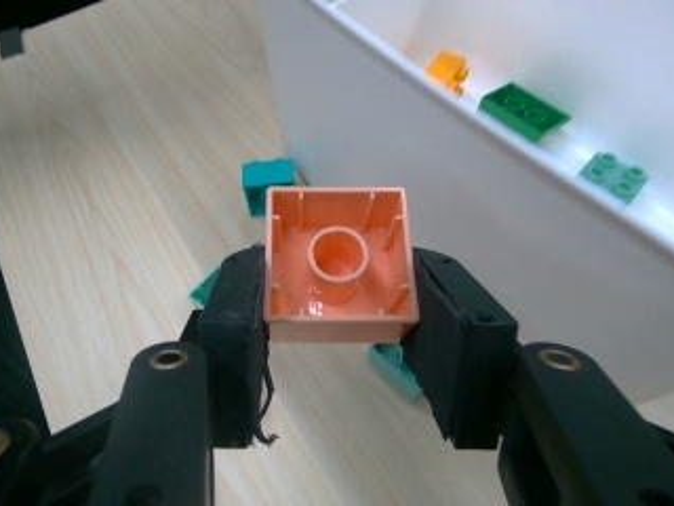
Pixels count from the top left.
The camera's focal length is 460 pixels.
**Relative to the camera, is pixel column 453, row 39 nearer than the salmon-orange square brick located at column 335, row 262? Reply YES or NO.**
NO

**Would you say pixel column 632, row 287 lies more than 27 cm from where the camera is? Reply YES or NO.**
NO

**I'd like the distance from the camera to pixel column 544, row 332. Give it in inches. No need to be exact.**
about 7 in

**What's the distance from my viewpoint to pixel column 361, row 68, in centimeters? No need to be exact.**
about 17 cm

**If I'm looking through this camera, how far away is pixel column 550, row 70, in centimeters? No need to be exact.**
about 31 cm

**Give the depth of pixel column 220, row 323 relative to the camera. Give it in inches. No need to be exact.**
about 3 in

